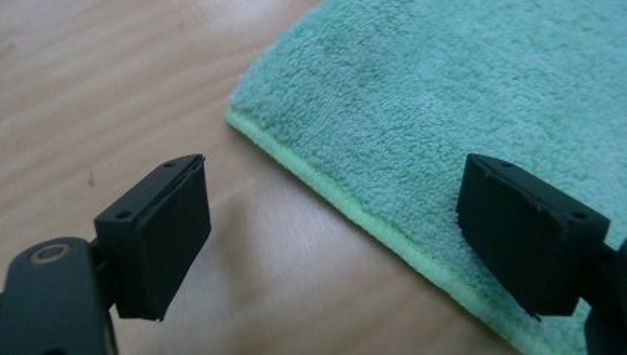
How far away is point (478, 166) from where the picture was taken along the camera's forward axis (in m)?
0.083

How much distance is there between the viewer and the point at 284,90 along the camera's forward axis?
10.4cm

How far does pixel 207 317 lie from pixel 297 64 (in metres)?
0.086

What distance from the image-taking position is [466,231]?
3.47 inches

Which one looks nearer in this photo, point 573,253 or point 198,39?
point 573,253

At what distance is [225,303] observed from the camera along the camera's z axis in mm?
99

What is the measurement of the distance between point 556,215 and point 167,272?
3.22 inches

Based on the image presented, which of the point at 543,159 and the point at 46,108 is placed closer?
the point at 543,159

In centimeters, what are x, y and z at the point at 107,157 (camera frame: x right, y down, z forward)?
(-7.9, -0.7, 12.3)

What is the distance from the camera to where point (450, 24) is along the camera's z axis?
0.121m

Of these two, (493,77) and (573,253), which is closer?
(573,253)

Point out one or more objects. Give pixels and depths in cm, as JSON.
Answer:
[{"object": "green towel", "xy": [457, 95], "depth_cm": 10.7}]

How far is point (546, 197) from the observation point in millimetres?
68

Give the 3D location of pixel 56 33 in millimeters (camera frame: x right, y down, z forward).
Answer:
(-121, -68, 151)

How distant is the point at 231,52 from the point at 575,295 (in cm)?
13.8

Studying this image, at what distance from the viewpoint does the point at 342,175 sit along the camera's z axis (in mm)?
98

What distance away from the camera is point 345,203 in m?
0.096

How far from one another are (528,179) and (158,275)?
87 mm
